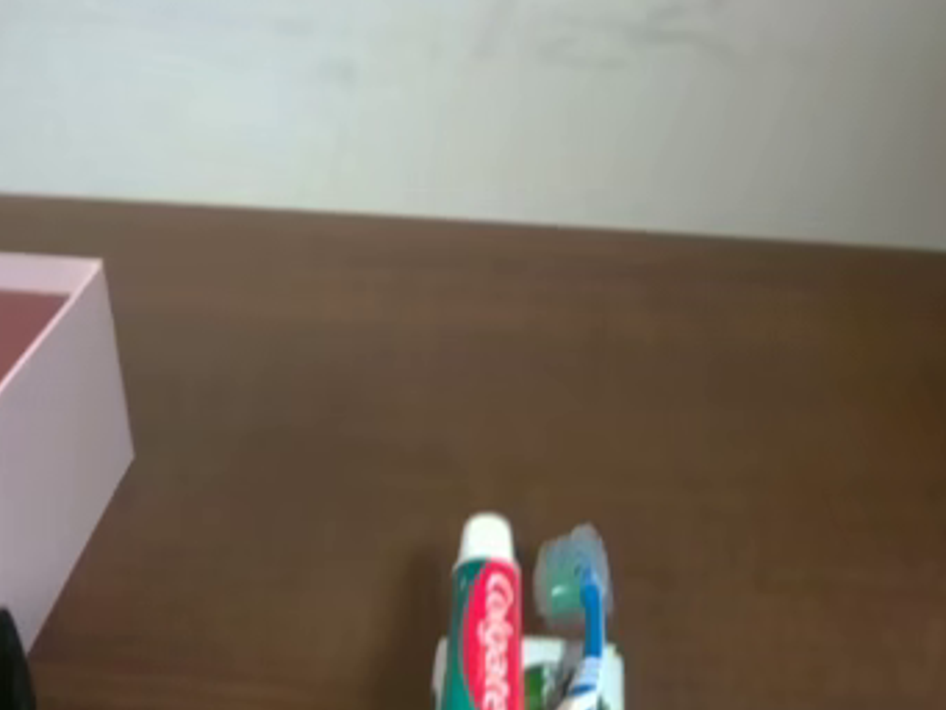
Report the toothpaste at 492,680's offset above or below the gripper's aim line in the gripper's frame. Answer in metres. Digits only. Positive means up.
-0.112

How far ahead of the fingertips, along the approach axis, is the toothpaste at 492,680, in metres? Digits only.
0.105

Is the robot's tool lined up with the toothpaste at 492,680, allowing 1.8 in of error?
No

